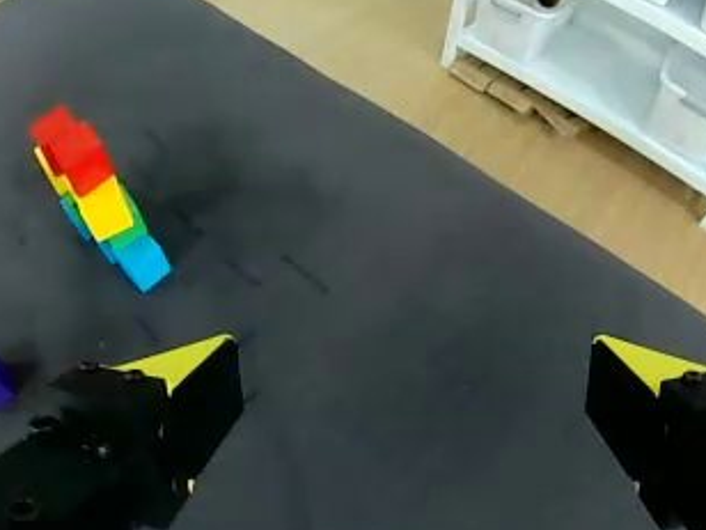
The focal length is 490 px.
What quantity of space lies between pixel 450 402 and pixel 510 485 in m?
0.069

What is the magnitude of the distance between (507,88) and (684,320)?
1.342 metres

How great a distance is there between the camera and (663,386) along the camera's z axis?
0.077 m

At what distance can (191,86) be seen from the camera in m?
0.471

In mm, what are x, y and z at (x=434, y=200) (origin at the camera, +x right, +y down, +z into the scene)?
(68, -53, 399)

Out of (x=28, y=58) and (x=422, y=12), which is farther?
(x=422, y=12)

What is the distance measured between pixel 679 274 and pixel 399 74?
1.123 m

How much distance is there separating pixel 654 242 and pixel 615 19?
84.8 cm

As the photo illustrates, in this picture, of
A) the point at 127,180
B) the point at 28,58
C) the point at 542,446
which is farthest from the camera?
the point at 28,58

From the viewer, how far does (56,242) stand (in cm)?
36.5

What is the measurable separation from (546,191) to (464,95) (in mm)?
462

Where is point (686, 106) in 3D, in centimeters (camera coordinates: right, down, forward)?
(94.2, -42.1, 108.5)

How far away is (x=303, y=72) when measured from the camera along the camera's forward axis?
1.589 ft

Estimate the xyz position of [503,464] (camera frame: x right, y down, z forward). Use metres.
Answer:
(0.090, 0.133, 0.286)

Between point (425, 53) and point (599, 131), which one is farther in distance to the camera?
point (425, 53)

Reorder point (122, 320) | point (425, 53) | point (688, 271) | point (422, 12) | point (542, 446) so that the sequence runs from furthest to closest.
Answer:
point (422, 12), point (425, 53), point (688, 271), point (122, 320), point (542, 446)

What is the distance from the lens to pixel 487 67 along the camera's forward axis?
1548mm

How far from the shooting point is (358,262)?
367 mm

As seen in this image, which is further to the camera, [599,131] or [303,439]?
[599,131]

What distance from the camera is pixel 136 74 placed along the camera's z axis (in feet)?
1.582

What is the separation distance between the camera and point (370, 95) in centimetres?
150.9

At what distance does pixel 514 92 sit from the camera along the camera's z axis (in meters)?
1.473

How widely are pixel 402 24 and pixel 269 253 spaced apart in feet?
5.514
